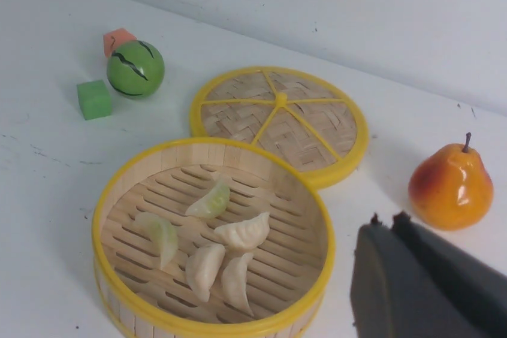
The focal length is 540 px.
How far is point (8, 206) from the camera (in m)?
0.59
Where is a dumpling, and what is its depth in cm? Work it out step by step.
Location: (202, 263)
Opposite edges: (193, 292), (210, 244)
Size in pixels = √((210 − 193)² + (292 − 244)²) = 51 px
True size ≈ 4.4 cm
Distance = focal length × true size ÷ size in pixels = 540 × 4.4 ÷ 51 = 46.6 cm
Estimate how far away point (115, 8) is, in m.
0.91
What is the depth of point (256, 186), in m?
0.58
